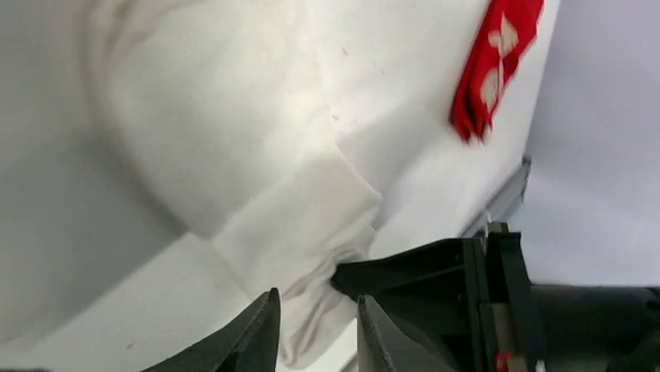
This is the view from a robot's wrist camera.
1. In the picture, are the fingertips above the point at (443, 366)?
yep
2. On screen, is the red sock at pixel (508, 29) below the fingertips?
nope
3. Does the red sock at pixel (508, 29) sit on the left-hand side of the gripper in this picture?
nope
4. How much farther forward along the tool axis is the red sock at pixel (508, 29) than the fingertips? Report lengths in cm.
28.8 centimeters
